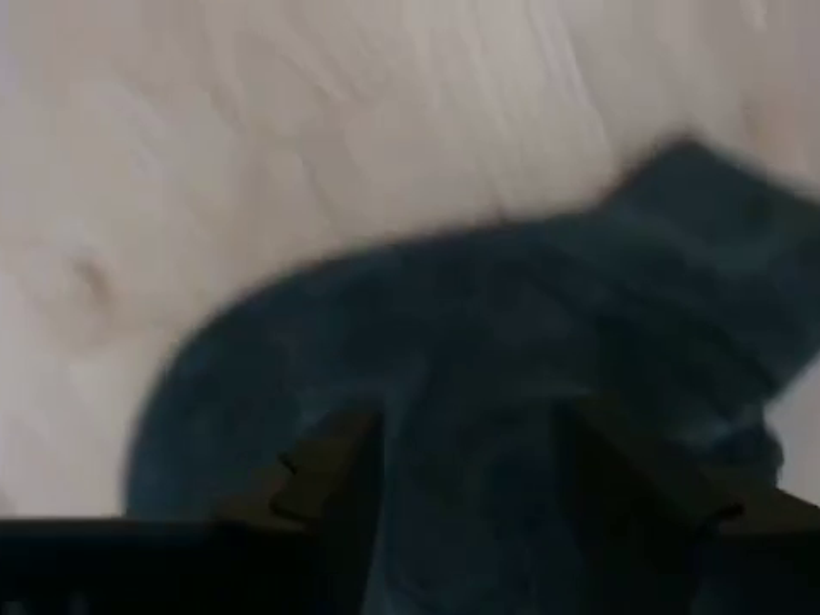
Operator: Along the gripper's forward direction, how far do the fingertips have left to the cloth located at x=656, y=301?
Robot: 2.0 cm
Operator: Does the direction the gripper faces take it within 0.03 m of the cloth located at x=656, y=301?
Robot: nope
